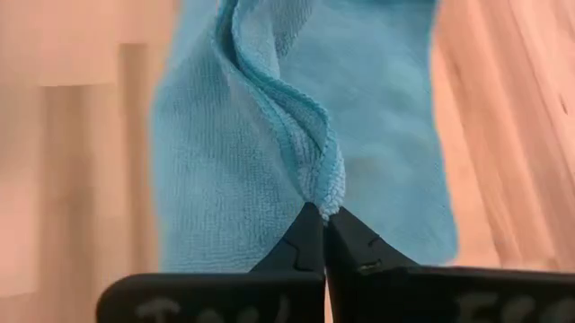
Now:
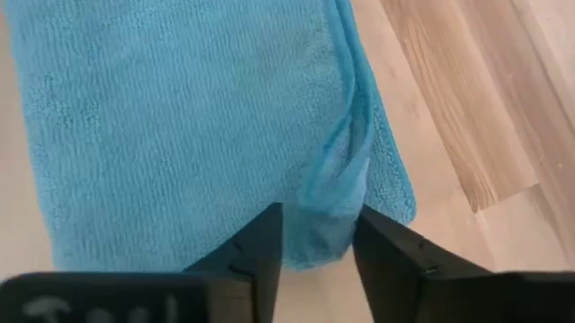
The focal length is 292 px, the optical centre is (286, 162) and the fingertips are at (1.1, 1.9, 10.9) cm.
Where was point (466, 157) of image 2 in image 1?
[500, 222]
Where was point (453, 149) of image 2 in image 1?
[491, 213]
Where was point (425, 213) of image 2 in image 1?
[465, 256]
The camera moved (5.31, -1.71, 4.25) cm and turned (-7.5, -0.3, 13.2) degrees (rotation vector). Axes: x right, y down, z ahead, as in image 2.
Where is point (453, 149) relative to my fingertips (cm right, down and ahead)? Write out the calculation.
Same point in image 1: (491, 213)
Lens distortion: small
Corrected for the turn = (491, 213) rotated by (7.5, 0.3, -13.2) degrees = (494, 127)
Shift in x = 494 − 453 = 41 px
Pixels from centre = 494 − 286 = 208 px
Depth = (focal length × move right − pixels from centre × move ahead) ÷ shift = (292 × 5.31 − 208 × 4.25) ÷ 41 = (1550.52 − 884) ÷ 41 = 666.52 ÷ 41 = 16.3 cm
Right of the camera ≈ 9.5 cm
Down from the camera ≈ -0.8 cm
From the fingertips = (right, down, depth) − fingertips = (9.5, -0.8, 16.3) − (1.1, 1.9, 10.9) = (8.4, -2.7, 5.4) cm
Between the fingers? no
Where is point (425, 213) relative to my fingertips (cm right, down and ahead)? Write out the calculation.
Same point in image 1: (465, 256)
Lens distortion: small
Corrected for the turn = (465, 256) rotated by (7.5, 0.3, -13.2) degrees = (475, 174)
Shift in x = 475 − 425 = 50 px
Pixels from centre = 475 − 286 = 189 px
Depth = (focal length × move right − pixels from centre × move ahead) ÷ shift = (292 × 5.31 − 189 × 4.25) ÷ 50 = (1550.52 − 803.25) ÷ 50 = 747.27 ÷ 50 = 14.9 cm
Right of the camera = (x − centre x) × depth ÷ focal length = (425 − 286) × 14.9 ÷ 292 = 7.1 cm
Down from the camera = (y − centre y) × depth ÷ focal length = (213 − 162) × 14.9 ÷ 292 = 2.6 cm
From the fingertips = (right, down, depth) − fingertips = (7.1, 2.6, 14.9) − (1.1, 1.9, 10.9) = (6.0, 0.7, 4.0) cm
Between the fingers? no
